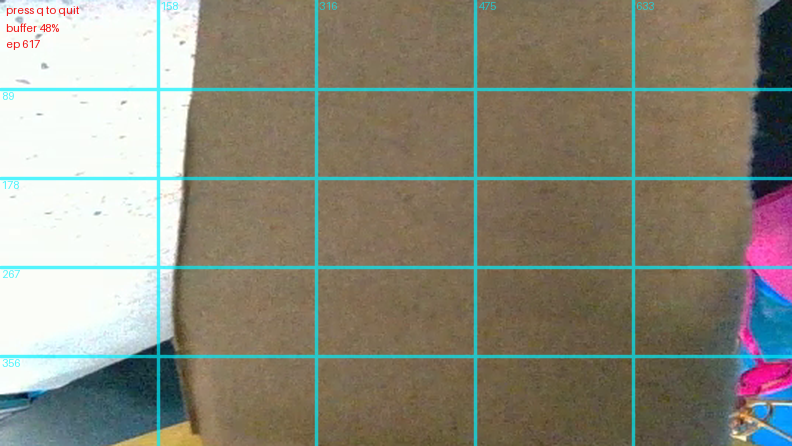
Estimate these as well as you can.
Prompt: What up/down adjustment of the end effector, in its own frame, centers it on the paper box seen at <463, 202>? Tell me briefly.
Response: About 49mm up.

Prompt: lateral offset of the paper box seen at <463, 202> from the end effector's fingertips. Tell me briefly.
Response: From here, 2mm right.

